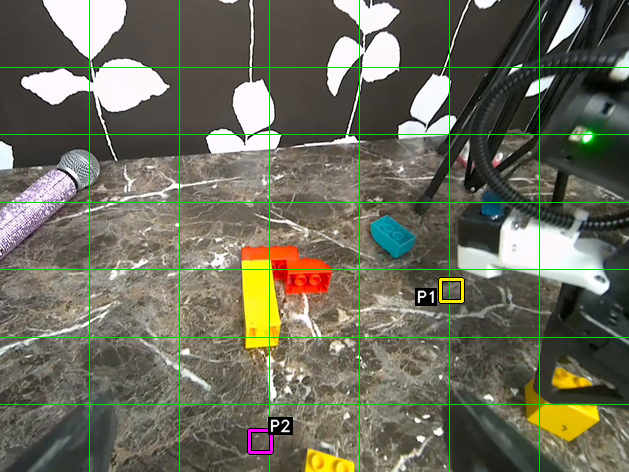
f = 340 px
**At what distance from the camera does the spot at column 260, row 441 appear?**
about 269 millimetres

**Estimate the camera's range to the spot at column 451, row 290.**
about 420 millimetres

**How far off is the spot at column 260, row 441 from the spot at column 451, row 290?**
about 266 millimetres

